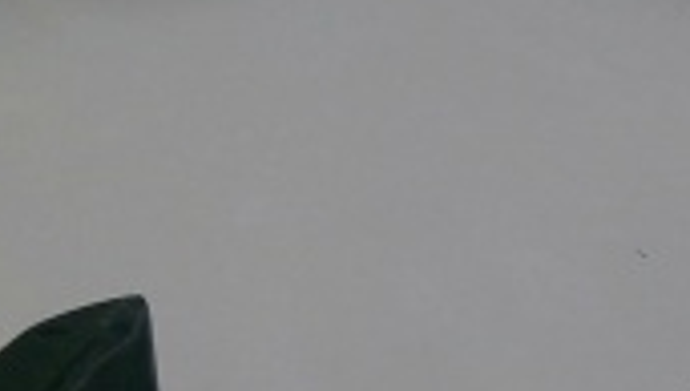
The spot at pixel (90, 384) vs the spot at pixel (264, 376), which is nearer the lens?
the spot at pixel (90, 384)

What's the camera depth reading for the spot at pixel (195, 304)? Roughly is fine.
21 centimetres

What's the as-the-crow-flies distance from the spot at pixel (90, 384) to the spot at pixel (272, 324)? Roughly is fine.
13 centimetres

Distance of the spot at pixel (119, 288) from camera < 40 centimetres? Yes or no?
yes

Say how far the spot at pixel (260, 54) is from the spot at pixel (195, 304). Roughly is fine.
12 centimetres

